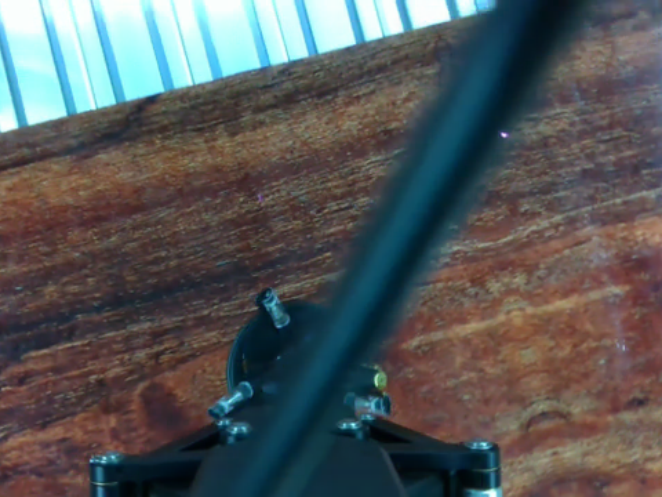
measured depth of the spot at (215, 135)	0.498 metres.
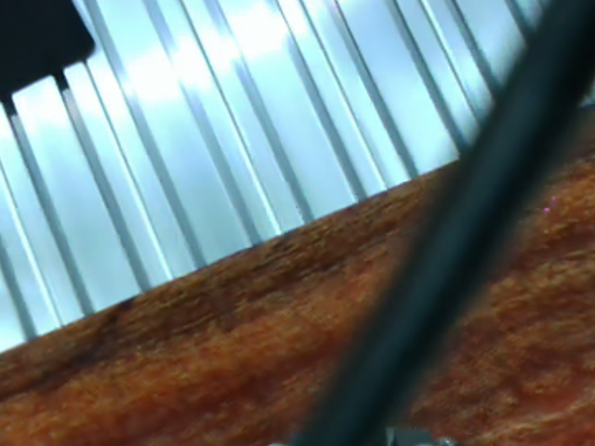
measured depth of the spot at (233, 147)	0.535 metres.
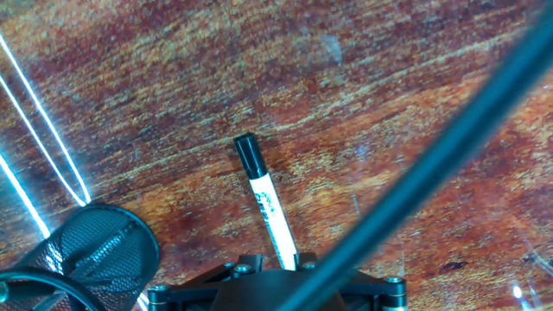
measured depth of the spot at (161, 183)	0.303 metres.
